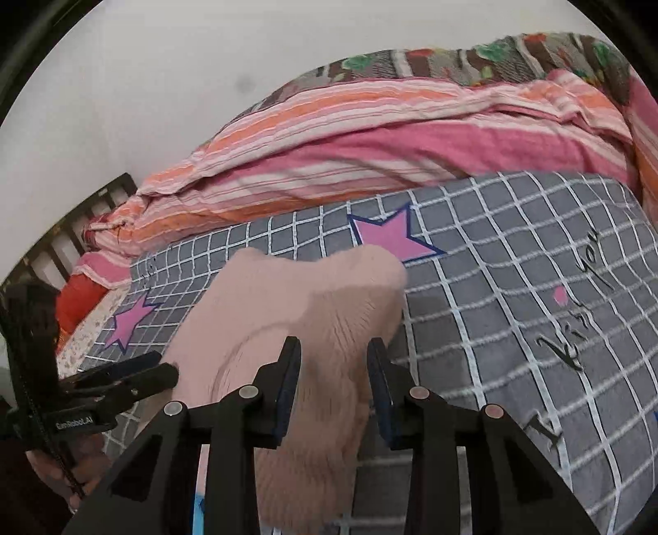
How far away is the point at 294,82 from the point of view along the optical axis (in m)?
0.416

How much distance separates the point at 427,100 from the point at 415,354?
33.5 cm

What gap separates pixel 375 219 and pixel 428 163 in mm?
111

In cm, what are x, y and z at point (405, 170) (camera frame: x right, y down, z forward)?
(9.9, -15.2, 31.7)

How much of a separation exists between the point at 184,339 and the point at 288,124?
0.340 meters

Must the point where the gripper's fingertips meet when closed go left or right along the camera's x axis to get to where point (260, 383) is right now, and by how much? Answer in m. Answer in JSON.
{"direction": "left", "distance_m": 0.027}

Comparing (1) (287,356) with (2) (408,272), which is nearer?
(1) (287,356)

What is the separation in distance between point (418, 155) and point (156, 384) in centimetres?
37.3

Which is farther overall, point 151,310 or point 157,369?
point 151,310

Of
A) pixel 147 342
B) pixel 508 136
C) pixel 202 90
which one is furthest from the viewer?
pixel 202 90

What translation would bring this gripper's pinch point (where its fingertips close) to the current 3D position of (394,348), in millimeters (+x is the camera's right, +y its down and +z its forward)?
(47, 17, 63)

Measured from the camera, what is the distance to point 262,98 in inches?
20.46

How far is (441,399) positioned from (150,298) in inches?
20.00

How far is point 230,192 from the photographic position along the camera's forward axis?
411 millimetres

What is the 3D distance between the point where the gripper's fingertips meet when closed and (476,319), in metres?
0.121

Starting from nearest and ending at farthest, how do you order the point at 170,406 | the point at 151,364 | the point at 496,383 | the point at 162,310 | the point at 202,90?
1. the point at 170,406
2. the point at 496,383
3. the point at 151,364
4. the point at 162,310
5. the point at 202,90

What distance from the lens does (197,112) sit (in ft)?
1.935

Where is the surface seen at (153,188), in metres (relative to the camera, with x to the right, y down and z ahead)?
(-0.433, -0.222, 0.466)

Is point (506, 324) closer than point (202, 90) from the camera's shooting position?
Yes

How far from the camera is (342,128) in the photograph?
0.310 m

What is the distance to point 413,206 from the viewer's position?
29.6 cm

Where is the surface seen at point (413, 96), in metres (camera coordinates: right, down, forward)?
(0.119, -0.274, 0.290)

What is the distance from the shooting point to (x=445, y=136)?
0.275 m

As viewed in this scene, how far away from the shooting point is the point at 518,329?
5.98 inches

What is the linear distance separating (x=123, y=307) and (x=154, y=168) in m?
0.734

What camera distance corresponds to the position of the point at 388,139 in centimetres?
29.9

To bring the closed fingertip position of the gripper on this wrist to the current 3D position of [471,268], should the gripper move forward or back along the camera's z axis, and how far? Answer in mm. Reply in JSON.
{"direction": "forward", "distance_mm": 92}
